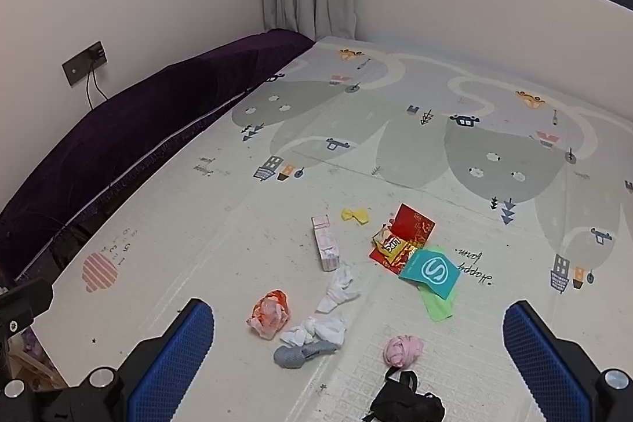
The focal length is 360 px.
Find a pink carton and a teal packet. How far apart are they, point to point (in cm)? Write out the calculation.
Pink carton: pixel (325, 242), depth ≈ 76.7 cm
Teal packet: pixel (434, 273), depth ≈ 73.8 cm
Gap across the image ≈ 24.1 cm
Depth gap = 76.7 - 73.8 = 2.9 cm
Straight-line distance = √(gap across the image² + depth gap²) = √(24.1² + 2.9²) = 24.3 cm
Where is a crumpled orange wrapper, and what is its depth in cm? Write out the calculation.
Pixel: (270, 313)
Edges: (257, 302), (285, 326)
Size in the image = √((285 - 257)² + (326 - 302)²) = 37 px
Real size ≈ 7.3 cm
Distance = focal length × real size / size in the image = 360 × 7.3 / 37 = 71.0 cm
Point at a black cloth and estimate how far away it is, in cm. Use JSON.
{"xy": [408, 406], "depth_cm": 53.0}
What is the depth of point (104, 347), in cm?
61.5
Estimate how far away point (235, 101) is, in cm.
127.9
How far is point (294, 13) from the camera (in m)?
1.526
